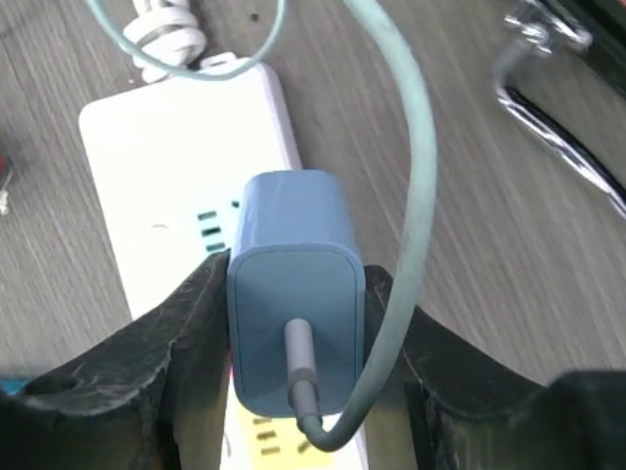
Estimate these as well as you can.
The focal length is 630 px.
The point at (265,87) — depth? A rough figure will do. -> 0.23 m.
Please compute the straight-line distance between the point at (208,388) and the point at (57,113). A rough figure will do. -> approx 0.21 m
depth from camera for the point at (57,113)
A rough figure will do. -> It's 0.27 m away.
